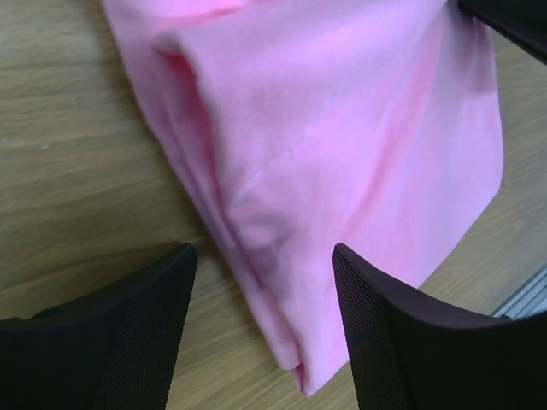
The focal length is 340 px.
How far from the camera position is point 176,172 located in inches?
5.43

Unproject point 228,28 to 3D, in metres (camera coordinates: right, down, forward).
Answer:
(-0.017, -0.066, 0.122)

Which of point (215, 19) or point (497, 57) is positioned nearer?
point (215, 19)

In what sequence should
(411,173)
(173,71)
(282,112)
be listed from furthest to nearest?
(411,173), (282,112), (173,71)

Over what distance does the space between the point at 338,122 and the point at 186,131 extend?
0.078 metres

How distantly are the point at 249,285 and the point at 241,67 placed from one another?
0.100 m

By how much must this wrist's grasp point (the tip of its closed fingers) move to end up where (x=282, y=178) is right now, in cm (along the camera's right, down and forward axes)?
(0.9, -3.3, 0.3)

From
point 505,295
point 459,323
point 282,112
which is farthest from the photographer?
point 505,295

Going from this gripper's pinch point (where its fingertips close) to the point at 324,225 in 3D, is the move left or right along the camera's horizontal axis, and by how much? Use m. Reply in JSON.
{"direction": "right", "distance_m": 0.032}

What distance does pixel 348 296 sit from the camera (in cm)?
12.0

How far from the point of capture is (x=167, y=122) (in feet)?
0.421

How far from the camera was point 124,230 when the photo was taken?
0.133 m

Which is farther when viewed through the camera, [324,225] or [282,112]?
[324,225]

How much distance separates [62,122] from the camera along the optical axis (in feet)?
0.369

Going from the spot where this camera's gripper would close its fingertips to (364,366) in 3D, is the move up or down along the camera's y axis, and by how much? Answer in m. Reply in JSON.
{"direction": "down", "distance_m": 0.027}

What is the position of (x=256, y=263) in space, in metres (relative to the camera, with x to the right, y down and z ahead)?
(-0.009, 0.026, 0.160)

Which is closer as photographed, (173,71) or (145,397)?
(145,397)

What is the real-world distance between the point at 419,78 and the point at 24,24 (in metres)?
0.190

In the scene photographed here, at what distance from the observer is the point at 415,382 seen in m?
0.062

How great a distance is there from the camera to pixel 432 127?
0.713 feet

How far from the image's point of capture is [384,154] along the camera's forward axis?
0.194 metres

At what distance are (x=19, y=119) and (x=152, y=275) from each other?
0.066m

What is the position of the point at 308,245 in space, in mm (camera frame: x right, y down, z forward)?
(17, 19, 172)

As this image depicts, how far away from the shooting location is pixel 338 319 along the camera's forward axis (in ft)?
0.673

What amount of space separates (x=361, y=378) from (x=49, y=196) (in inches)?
4.71

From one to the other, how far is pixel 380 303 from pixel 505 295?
1.605 ft

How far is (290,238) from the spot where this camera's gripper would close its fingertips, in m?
0.021
